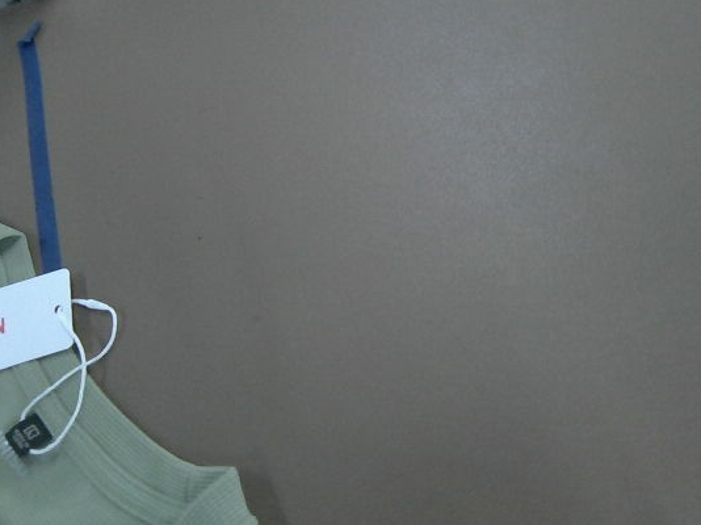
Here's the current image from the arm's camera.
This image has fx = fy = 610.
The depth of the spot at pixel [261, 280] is 273 millimeters.
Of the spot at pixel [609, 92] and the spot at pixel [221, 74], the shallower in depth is the spot at pixel [609, 92].
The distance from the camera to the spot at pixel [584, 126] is 273 millimeters.
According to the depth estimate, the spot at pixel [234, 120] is 306 millimeters from the camera.
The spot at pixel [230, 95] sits 313 millimeters from the camera.
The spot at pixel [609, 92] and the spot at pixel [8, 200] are 301 millimeters apart.
